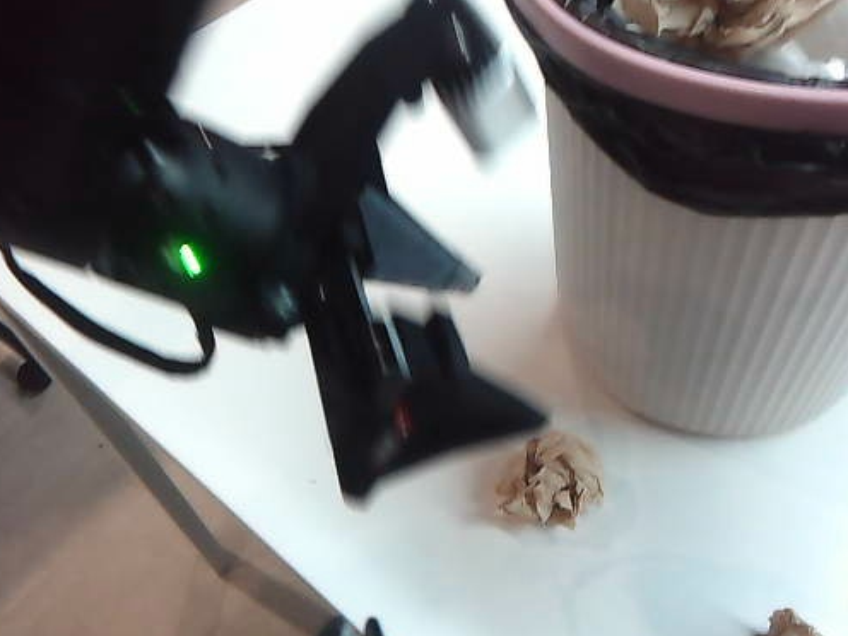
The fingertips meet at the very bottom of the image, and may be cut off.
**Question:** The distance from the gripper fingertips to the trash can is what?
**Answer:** 10.6 in.

